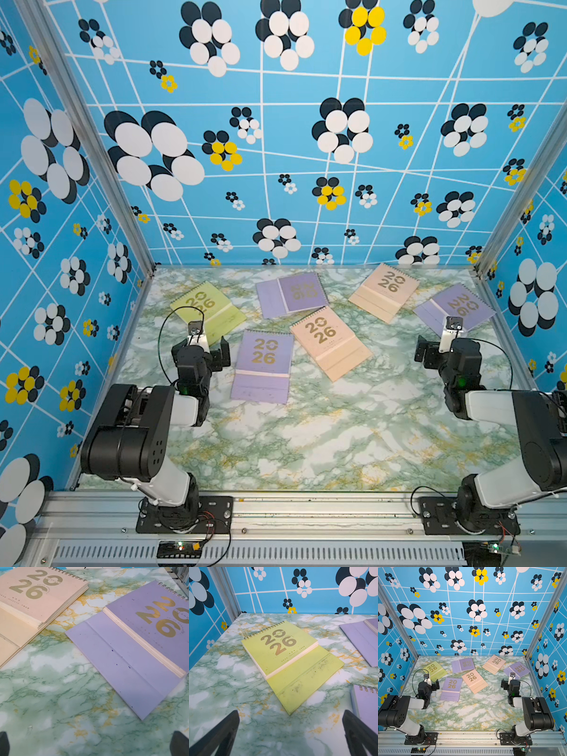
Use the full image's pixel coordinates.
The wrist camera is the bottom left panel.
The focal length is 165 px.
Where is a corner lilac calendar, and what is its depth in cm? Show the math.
Pixel: (160, 630)
Edges: (119, 598), (187, 673)
Apparent size = √((187 - 119)² + (673 - 598)²) = 101 px
True size ≈ 15.4 cm
Depth = focal length × true size / apparent size = 165 × 15.4 / 101 = 25.2 cm
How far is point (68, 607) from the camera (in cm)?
29.3
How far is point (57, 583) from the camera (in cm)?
31.1
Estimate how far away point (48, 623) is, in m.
0.26
